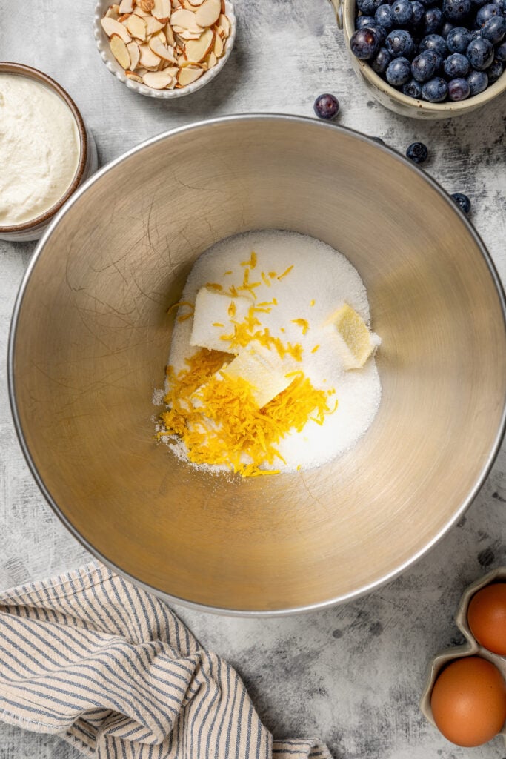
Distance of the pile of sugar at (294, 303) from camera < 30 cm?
No
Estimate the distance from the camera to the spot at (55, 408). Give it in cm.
Around 48.8 cm
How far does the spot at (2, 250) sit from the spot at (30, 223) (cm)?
Around 4.8 cm
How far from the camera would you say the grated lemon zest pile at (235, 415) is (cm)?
Around 52.0 cm
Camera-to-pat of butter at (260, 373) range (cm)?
Around 52.0 cm
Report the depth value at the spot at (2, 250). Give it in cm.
Around 56.2 cm
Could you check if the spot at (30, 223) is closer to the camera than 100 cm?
Yes
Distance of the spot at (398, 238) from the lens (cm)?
Around 49.6 cm
